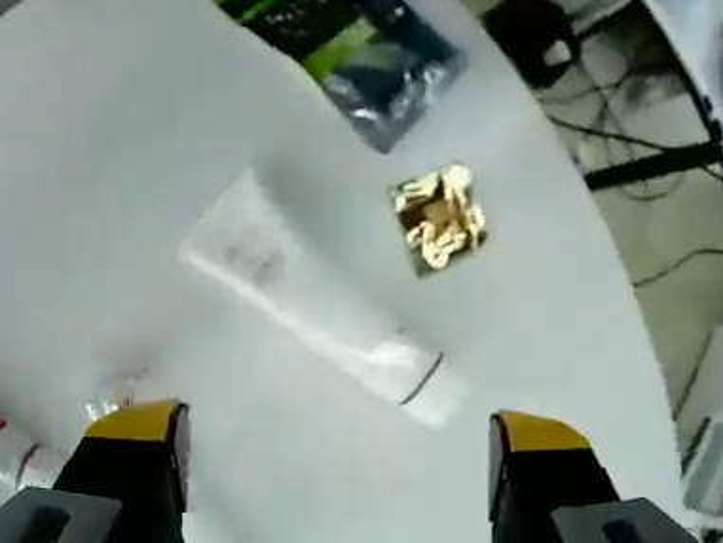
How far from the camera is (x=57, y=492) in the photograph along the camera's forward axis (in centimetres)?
5.2

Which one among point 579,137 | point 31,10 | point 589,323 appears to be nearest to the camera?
point 31,10

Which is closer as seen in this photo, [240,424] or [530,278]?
[240,424]

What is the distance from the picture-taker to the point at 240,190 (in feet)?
0.709

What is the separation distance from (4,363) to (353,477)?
9.07 inches

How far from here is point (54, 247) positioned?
0.576 feet

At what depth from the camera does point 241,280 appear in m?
0.217

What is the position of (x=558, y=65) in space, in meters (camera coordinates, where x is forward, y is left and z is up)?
(1.197, -0.739, 0.721)

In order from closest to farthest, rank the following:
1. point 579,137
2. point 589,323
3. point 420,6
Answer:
point 420,6 → point 589,323 → point 579,137

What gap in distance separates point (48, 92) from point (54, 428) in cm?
20.3

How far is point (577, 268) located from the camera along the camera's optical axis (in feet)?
1.051

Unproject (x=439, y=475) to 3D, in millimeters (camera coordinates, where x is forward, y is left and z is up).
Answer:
(267, -59, -152)

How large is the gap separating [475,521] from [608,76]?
6.054 feet

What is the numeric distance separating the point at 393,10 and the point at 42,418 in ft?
1.195

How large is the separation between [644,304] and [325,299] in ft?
6.192

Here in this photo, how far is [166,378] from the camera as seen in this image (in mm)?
200

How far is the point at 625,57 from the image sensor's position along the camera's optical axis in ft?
4.550

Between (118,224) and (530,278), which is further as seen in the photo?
(530,278)

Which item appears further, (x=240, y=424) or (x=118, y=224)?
(x=240, y=424)

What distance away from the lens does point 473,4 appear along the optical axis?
121.8 centimetres

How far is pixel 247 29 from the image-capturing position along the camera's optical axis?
0.214 metres

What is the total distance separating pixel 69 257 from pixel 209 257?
83 millimetres

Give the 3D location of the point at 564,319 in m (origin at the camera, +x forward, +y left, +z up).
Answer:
(0.313, -0.174, -0.045)
